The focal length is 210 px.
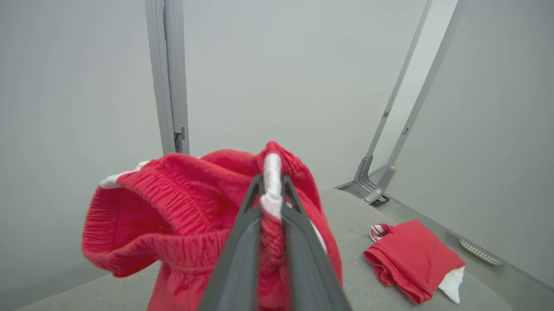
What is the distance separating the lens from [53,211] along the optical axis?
448mm

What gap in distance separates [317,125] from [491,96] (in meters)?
0.63

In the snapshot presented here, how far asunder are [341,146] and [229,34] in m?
0.77

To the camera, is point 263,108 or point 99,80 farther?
point 263,108

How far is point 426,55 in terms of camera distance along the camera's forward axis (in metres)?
0.96

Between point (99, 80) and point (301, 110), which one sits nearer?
point (99, 80)

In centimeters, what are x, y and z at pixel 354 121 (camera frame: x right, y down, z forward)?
(38.2, -21.4, 106.0)

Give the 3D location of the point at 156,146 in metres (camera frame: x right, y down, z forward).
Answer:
(-0.309, -0.045, 0.534)

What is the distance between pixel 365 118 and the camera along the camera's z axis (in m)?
1.11

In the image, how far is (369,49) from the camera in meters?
0.85

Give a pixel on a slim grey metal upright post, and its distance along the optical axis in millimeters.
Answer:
(168,86), 494 millimeters

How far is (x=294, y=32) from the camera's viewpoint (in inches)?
24.52

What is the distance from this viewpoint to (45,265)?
47.9cm

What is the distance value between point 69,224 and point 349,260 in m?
0.64

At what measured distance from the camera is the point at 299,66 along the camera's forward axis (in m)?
0.69

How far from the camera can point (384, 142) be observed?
121.1 cm

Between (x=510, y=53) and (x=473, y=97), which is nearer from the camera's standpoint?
(x=510, y=53)

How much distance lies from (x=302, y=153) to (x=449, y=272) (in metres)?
0.62
